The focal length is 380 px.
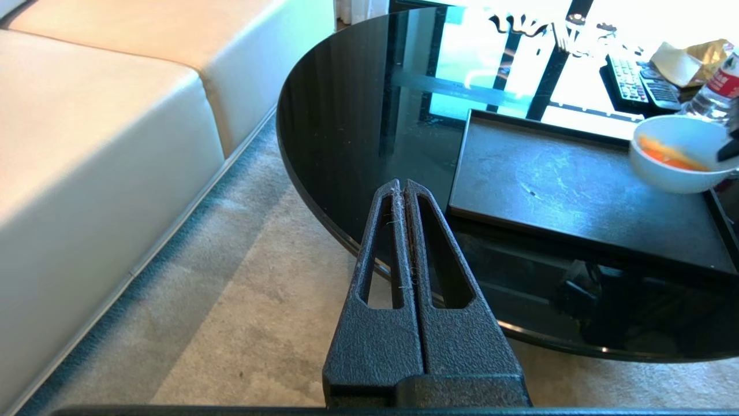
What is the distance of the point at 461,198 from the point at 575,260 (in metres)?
0.159

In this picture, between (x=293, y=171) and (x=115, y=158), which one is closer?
(x=293, y=171)

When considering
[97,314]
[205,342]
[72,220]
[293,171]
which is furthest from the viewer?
[205,342]

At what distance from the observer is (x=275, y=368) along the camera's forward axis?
2.613 feet

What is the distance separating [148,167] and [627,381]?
1080 millimetres

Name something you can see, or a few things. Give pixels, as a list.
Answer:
- round black glass table (346,115)

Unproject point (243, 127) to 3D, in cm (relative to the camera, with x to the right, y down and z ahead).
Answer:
(-34.5, -24.3, 104.3)

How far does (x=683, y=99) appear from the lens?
0.752 m

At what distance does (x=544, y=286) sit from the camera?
17.13 inches

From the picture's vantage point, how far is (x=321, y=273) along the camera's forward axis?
958mm

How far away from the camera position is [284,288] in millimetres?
927

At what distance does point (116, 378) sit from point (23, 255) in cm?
36.3

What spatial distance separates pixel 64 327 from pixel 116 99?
418 millimetres

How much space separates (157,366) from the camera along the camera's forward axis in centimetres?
79.4

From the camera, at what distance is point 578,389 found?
78.2 cm

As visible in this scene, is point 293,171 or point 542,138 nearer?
point 293,171

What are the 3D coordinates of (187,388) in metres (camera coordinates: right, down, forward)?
(-0.369, 0.350, 0.766)

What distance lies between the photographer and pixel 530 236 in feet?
1.590
